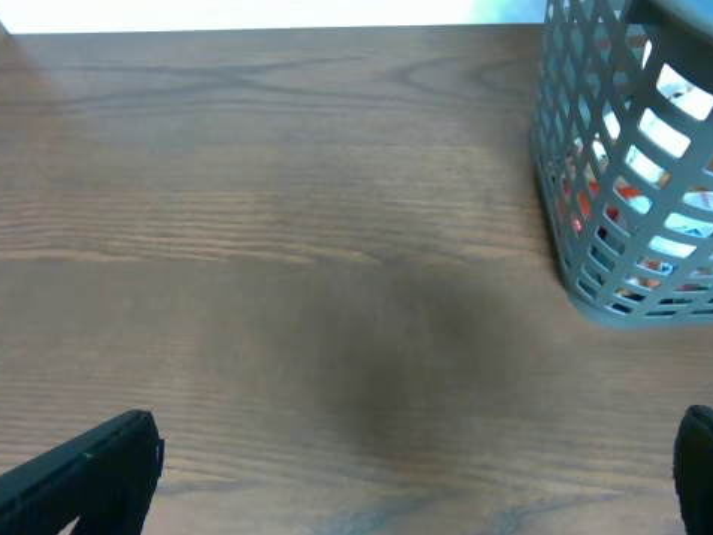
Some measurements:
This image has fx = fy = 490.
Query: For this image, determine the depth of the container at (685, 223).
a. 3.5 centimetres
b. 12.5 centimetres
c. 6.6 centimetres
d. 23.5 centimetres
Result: d
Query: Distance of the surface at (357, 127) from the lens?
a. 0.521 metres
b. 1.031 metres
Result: a
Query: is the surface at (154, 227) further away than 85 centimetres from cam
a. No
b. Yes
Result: a
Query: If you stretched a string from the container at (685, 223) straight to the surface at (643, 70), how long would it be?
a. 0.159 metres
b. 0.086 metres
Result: b
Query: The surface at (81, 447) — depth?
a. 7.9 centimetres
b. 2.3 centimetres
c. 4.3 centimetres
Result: a
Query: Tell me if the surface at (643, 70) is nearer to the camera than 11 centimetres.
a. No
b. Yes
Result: a
